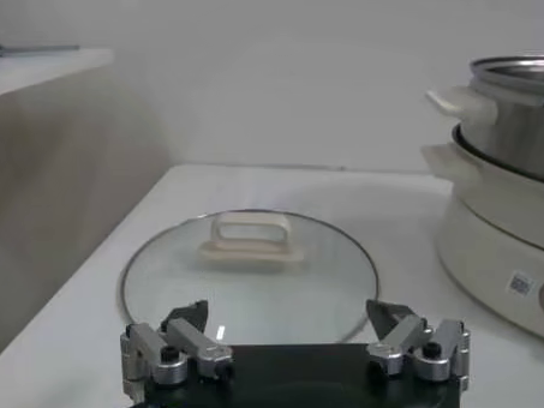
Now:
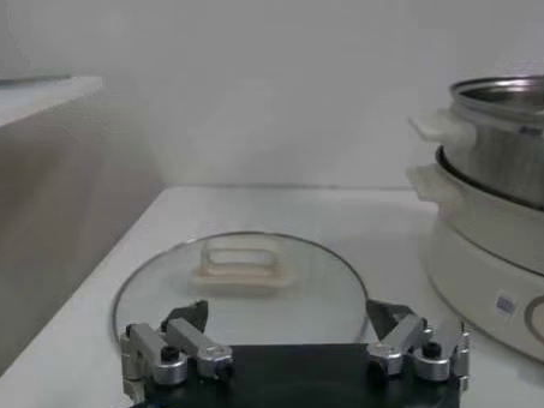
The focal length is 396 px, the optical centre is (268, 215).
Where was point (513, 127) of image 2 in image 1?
[537, 102]
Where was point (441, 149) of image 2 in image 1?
[458, 128]
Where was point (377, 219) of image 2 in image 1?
[387, 200]
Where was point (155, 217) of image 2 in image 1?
[163, 193]
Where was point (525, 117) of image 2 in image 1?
out of view
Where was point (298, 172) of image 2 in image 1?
[307, 152]
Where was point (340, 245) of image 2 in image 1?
[349, 225]
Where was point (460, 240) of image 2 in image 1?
[474, 220]
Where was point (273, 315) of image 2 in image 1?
[281, 290]
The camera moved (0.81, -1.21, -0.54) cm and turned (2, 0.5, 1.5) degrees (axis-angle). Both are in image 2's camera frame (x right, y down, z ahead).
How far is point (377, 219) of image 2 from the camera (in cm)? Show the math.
Same point in image 1: (387, 200)
Lens distortion: small
Corrected for the turn = (387, 200) rotated by (-2, -0.5, -1.5) degrees = (383, 211)
Parallax in y = 211 - 219 = -8 px, too small to triangulate
Estimated depth ~ 62.6 cm
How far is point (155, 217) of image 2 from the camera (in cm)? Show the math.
Same point in image 1: (163, 193)
Lens distortion: small
Corrected for the turn = (163, 193) rotated by (-2, -0.5, -1.5) degrees = (159, 210)
Parallax in y = 210 - 217 = -7 px, too small to triangulate
Estimated depth ~ 64.7 cm
